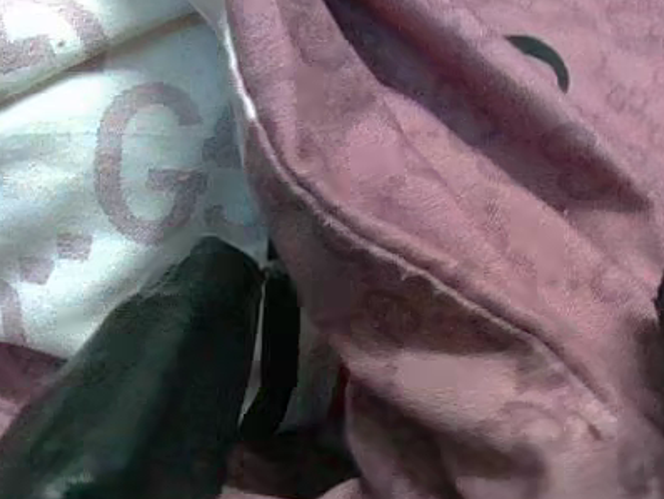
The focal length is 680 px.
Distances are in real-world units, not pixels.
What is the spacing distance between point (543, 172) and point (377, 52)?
0.037 meters

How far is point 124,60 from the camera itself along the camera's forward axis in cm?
11.5

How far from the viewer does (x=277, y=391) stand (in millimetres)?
112

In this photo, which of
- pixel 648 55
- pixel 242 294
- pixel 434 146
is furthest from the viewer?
pixel 648 55

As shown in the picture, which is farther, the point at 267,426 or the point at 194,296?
the point at 267,426

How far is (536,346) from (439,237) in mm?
16

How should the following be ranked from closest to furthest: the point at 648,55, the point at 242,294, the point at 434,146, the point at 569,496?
the point at 569,496 → the point at 242,294 → the point at 434,146 → the point at 648,55

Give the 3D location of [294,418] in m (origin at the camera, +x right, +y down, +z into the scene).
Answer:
(-0.006, 0.028, 0.115)

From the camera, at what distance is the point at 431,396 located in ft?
0.243

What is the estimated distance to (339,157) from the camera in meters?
0.083

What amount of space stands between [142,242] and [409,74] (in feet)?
0.178

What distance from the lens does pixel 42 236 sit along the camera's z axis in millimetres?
115

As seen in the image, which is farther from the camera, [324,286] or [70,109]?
[70,109]

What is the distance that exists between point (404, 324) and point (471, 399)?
0.037ft

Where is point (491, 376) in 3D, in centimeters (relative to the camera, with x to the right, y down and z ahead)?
(1.8, 1.4, 7.4)

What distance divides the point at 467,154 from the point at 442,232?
42mm

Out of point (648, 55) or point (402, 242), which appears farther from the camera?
point (648, 55)

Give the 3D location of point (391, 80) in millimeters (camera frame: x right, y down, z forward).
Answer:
(10, -29, 118)

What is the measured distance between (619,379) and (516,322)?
0.072ft

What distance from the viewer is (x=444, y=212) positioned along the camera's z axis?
8.1 cm

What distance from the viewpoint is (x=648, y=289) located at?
0.113 m

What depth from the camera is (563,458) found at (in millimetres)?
70

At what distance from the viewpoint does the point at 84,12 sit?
0.113 meters
